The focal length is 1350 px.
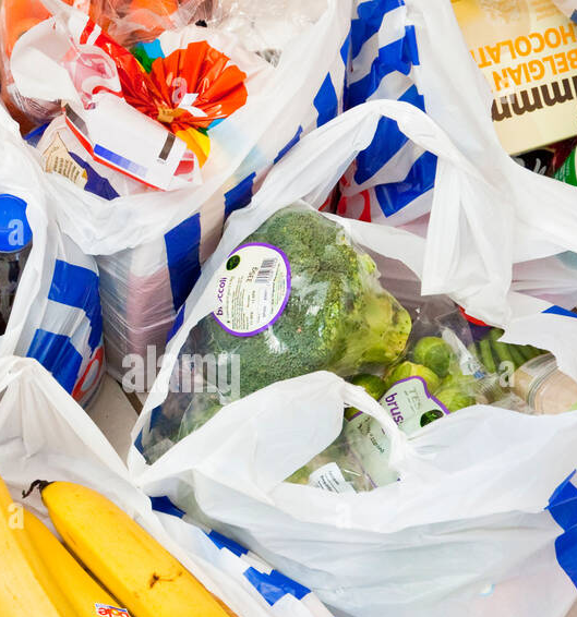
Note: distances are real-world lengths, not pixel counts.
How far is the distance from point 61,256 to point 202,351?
0.43ft

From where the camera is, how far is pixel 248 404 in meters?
0.94

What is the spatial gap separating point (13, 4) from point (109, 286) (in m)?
0.25

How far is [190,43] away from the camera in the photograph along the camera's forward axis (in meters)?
1.08

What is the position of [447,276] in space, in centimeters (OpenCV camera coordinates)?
(12, -2, 106)

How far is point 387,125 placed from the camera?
1.16 meters

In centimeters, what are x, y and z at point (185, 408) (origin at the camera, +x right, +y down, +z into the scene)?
(-8, 8, 104)

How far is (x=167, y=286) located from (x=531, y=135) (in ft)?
1.13

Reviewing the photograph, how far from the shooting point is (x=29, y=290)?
974 millimetres

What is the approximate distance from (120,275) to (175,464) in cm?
19

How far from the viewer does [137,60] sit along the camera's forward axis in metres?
1.08

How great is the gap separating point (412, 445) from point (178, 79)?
13.3 inches

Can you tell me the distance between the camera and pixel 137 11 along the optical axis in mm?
1112

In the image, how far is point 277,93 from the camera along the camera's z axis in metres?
1.07

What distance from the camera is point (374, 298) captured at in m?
1.04

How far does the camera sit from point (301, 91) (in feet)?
3.55

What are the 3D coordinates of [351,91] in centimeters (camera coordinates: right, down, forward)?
(6, -19, 125)

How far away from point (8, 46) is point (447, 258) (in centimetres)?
40

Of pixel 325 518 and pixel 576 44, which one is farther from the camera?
pixel 576 44
